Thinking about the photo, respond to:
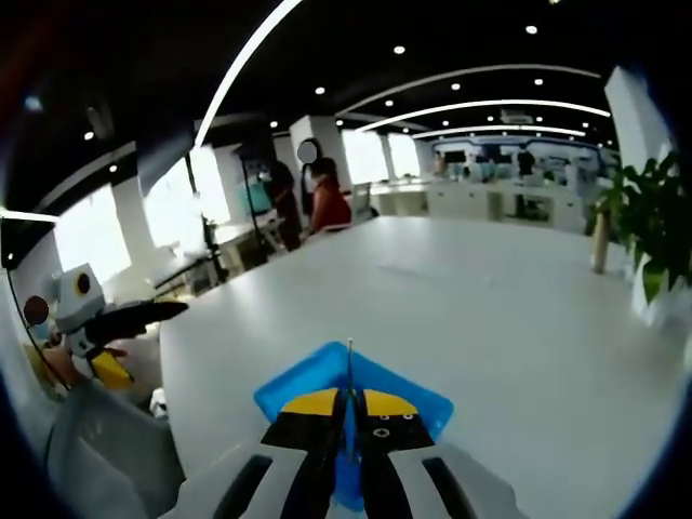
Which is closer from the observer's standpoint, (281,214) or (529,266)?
(529,266)

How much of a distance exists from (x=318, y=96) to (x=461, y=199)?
272.3 cm

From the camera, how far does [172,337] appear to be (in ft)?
1.457

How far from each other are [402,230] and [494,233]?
37.0 cm

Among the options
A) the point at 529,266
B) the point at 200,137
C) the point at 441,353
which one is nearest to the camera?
the point at 441,353

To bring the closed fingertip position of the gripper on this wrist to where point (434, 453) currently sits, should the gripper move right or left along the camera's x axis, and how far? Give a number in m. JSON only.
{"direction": "right", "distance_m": 0.021}

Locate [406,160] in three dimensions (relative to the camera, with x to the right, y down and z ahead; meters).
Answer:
(1.528, -3.137, 5.480)

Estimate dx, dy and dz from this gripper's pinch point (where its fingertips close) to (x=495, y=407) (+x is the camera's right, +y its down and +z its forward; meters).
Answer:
(0.159, 0.083, 0.062)

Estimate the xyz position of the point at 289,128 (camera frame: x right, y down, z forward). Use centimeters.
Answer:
(-117.3, -291.7, 369.8)

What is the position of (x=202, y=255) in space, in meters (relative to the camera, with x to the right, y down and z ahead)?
(-0.551, -0.081, 0.736)

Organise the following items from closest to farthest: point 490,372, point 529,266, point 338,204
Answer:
point 490,372
point 529,266
point 338,204

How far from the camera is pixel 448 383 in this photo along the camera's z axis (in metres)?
0.241

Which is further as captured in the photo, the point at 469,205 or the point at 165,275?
the point at 469,205

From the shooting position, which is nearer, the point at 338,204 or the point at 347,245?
the point at 347,245

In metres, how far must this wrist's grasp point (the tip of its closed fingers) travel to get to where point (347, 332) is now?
0.256

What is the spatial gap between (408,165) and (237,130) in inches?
170.94

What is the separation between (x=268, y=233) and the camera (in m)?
2.339

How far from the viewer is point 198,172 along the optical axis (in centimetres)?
311.9

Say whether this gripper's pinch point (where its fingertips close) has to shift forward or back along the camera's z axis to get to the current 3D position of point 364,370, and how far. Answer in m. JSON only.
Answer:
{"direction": "forward", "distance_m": 0.111}

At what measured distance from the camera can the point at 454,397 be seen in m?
0.219

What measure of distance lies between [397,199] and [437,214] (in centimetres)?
82.3

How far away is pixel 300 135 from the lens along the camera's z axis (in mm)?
3457

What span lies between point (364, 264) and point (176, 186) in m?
3.962

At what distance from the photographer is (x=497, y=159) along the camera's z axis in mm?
3915

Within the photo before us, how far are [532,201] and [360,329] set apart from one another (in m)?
4.931

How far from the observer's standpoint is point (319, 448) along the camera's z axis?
0.056 meters

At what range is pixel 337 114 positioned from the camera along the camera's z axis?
350.5 cm
